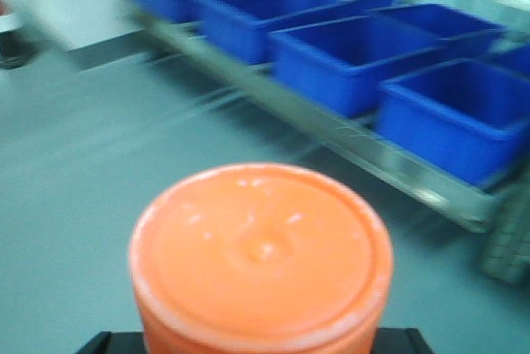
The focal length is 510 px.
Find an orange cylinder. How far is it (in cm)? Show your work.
Position in the image: (263, 281)
Endpoints: (143, 325), (377, 325)
Size in pixels = 377 - 143 = 234 px
Real size: about 4.1 cm
Depth = focal length * real size / size in pixels = 510 * 4.1 / 234 = 8.9 cm
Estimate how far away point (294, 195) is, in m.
0.107
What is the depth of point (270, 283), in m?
0.089
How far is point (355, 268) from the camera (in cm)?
9.2
